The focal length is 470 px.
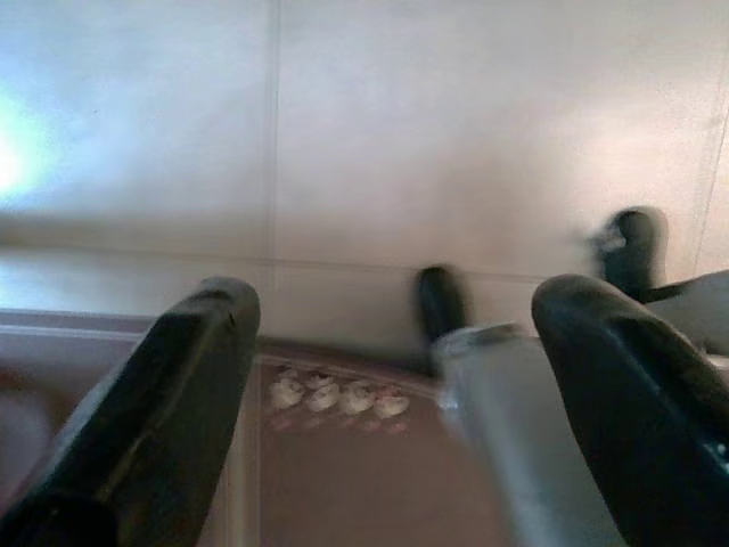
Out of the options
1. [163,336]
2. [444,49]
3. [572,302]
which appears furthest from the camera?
[444,49]

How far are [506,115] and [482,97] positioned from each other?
0.037 m

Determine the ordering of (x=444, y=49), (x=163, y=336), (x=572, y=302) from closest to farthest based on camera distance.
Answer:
1. (x=163, y=336)
2. (x=572, y=302)
3. (x=444, y=49)

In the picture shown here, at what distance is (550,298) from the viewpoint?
97mm

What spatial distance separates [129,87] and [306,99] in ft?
0.736

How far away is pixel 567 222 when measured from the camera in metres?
0.599

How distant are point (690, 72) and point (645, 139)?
90 millimetres

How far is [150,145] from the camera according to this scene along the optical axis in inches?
23.56

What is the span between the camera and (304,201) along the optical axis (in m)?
0.612

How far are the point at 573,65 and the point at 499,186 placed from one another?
164 millimetres

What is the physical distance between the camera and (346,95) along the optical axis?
576 millimetres

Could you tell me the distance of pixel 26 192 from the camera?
24.01 inches

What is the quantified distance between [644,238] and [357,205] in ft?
1.097

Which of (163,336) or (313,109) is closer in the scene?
(163,336)

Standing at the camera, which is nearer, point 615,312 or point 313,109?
point 615,312

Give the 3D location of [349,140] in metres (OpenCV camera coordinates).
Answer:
(-0.024, -0.167, 0.590)

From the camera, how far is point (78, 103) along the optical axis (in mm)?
585

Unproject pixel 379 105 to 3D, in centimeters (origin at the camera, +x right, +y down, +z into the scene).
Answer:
(1.4, -20.7, 57.7)

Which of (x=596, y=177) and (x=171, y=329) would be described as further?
(x=596, y=177)

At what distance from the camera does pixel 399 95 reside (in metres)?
0.573

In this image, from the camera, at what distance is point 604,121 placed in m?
0.567

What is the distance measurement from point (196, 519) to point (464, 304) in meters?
0.568

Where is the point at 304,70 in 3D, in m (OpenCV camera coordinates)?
(-0.078, -0.249, 0.571)
